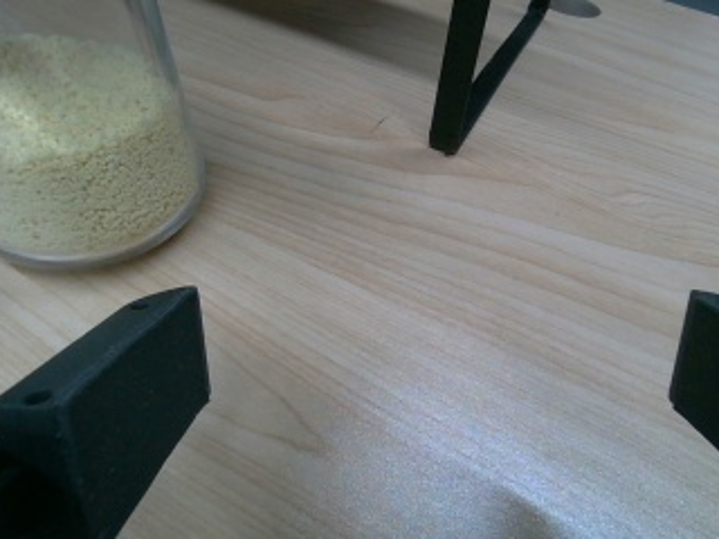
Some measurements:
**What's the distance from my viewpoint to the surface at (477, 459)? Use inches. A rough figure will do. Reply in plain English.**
The range from the camera to the surface at (477, 459) is 3 inches.

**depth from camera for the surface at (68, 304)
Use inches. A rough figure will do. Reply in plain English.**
The distance from the camera to the surface at (68, 304) is 4 inches.

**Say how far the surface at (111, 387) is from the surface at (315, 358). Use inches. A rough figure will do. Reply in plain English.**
The straight-line distance between the surface at (111, 387) and the surface at (315, 358) is 2 inches.

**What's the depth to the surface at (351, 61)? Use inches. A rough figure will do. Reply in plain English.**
The scene depth at the surface at (351, 61) is 7 inches.

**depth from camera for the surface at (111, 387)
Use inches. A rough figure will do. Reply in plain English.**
The z-distance from the camera to the surface at (111, 387) is 2 inches.

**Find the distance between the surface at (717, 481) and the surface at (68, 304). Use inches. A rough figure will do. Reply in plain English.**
The direct distance between the surface at (717, 481) and the surface at (68, 304) works out to 5 inches.

